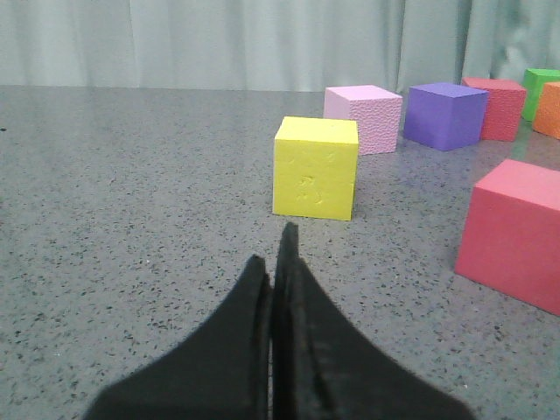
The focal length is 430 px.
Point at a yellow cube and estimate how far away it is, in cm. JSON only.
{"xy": [316, 149], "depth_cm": 30.3}
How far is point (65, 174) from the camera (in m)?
0.39
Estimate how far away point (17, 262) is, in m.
0.27
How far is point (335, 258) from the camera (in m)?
0.28
